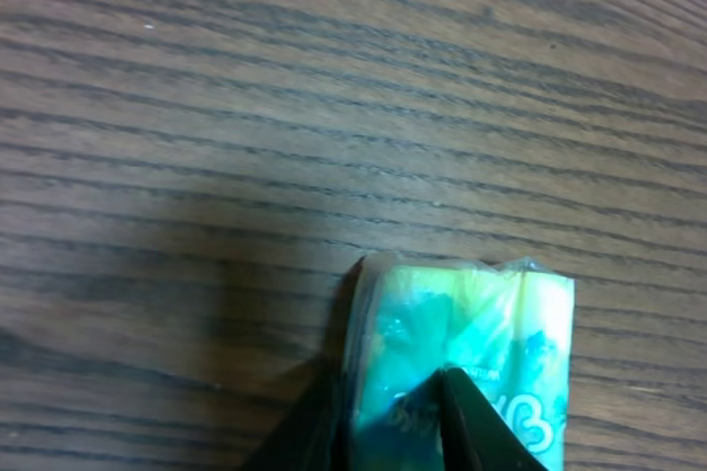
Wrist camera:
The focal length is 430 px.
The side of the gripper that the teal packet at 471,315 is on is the right.
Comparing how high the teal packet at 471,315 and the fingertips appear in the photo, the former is higher.
